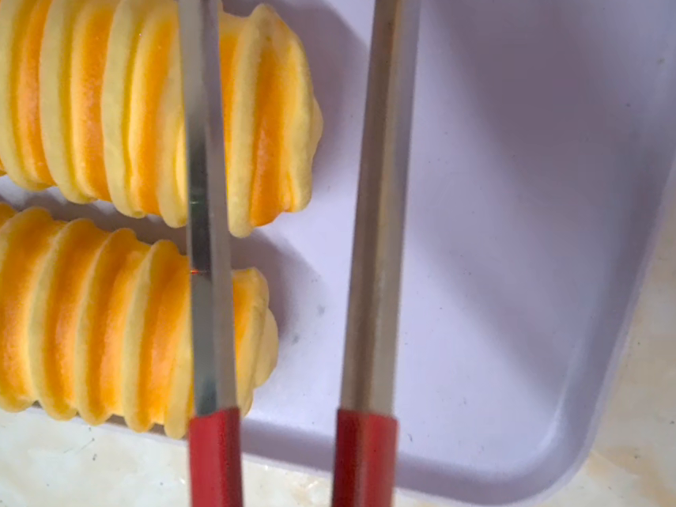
<question>What distance separates the spot at pixel (666, 414) from the spot at pixel (568, 454)? Report lengths in inches. Leave out the unit.</question>
<answer>1.6</answer>
<question>So how far away from us is the spot at pixel (466, 221) in this picture? Report lengths in inches. Leave out the unit.</question>
<answer>7.5</answer>
<question>Q: distance between the spot at pixel (628, 265) and the spot at pixel (283, 96)? Report lengths in inches. Leave out the unit.</question>
<answer>5.0</answer>
<question>So how far away from us is the spot at pixel (317, 417) in this picture? Report lengths in inches. Leave out the unit.</question>
<answer>8.2</answer>
<question>Camera-wise, the spot at pixel (628, 265) or the spot at pixel (283, 96), which is closer?</question>
<answer>spot at pixel (283, 96)</answer>
<question>How far would I have to move to get from the spot at pixel (623, 410) to the spot at pixel (466, 221) in a straight line? Report lengths in inches. Leave out the unit.</question>
<answer>3.6</answer>
<question>The spot at pixel (666, 414) — depth? Report lengths in inches. Leave out the unit.</question>
<answer>8.2</answer>
<question>How far is the spot at pixel (623, 410) from me, looking through this camera? Report lengths in inches. Leave out the unit.</question>
<answer>8.2</answer>
